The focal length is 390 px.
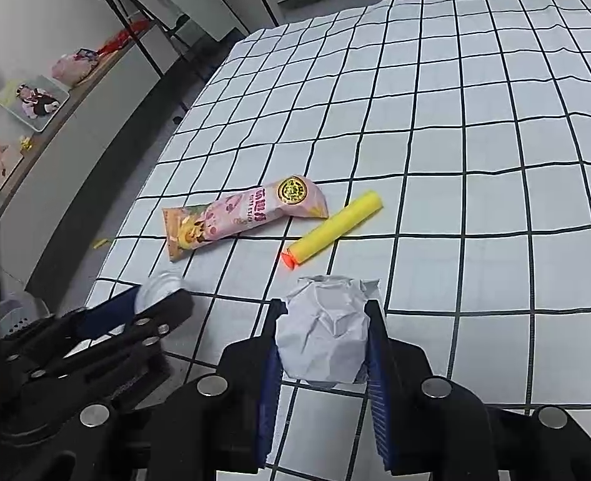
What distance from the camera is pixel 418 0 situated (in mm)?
381

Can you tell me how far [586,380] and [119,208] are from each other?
1417 millimetres

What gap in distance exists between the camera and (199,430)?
67 mm

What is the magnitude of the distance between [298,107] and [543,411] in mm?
326

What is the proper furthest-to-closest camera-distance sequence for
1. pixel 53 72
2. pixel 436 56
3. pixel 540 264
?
pixel 53 72, pixel 436 56, pixel 540 264

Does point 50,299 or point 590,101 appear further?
point 50,299

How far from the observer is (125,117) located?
124.2 cm

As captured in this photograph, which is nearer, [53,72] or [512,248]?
[512,248]

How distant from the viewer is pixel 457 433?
62 mm

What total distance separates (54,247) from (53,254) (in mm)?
56

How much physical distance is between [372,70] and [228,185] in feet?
0.560

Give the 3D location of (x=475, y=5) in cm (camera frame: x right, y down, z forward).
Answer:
(19.5, -25.8, 33.2)

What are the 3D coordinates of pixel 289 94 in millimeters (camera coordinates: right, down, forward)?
(-7, -145, 364)

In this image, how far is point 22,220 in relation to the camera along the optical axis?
36.95 inches

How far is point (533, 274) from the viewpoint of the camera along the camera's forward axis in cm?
16.9

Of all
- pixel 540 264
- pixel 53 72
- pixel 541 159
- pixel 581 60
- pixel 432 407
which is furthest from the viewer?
pixel 53 72

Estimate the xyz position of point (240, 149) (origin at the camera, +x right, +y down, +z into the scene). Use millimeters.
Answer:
(-51, -82, 341)

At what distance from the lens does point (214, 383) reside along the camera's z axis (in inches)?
3.13

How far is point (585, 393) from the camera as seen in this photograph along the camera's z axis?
0.413ft

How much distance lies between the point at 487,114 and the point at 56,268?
1.497 meters

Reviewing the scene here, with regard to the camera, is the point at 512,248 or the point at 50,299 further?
the point at 50,299

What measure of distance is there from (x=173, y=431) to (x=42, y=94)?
1475 mm

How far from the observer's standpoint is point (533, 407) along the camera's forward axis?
5.33 inches
